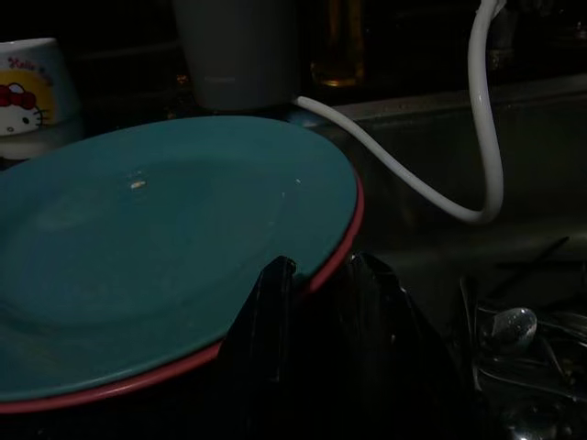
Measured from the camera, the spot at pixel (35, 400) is 9.3 cm away.
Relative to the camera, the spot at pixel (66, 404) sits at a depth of 9.0 cm.
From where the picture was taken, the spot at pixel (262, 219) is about 17.6 cm away.
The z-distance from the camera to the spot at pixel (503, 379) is 35.6 cm.
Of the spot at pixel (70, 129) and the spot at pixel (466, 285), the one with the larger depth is the spot at pixel (466, 285).
